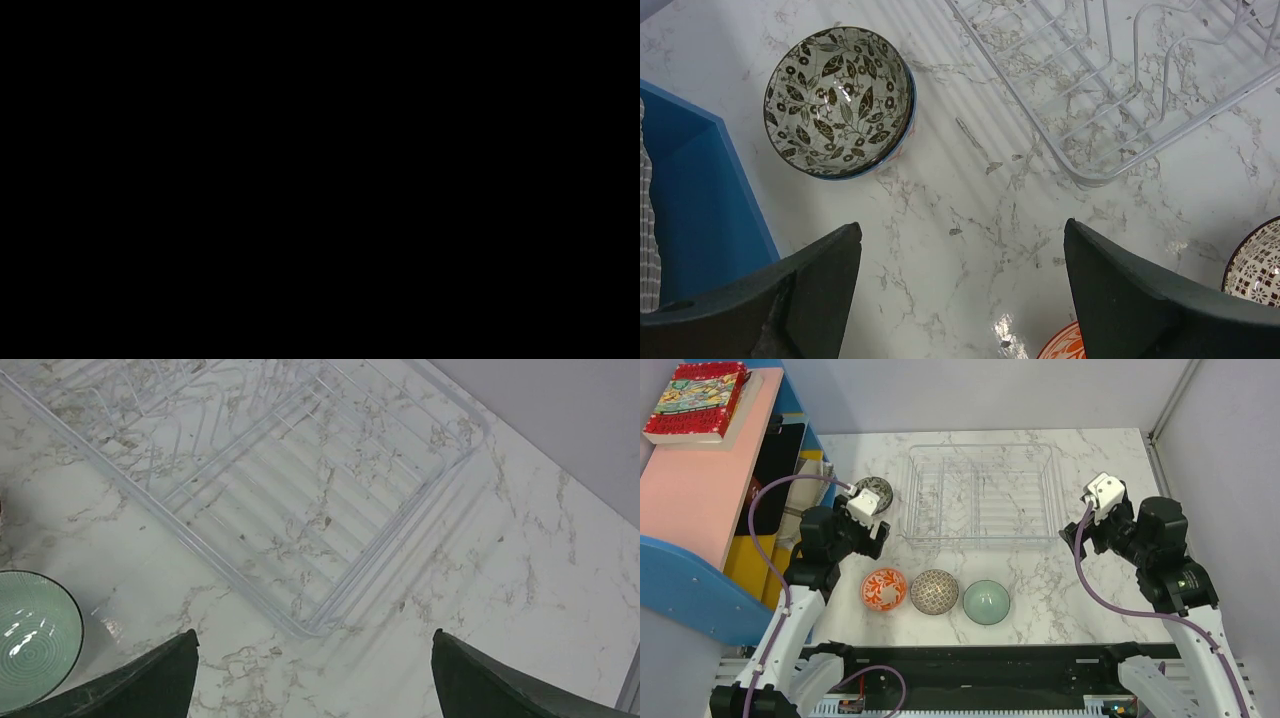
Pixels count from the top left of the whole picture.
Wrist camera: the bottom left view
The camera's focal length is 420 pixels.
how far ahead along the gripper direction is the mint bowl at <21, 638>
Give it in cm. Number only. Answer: 11.6
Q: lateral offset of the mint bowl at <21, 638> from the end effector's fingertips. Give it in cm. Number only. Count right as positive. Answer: -25.1
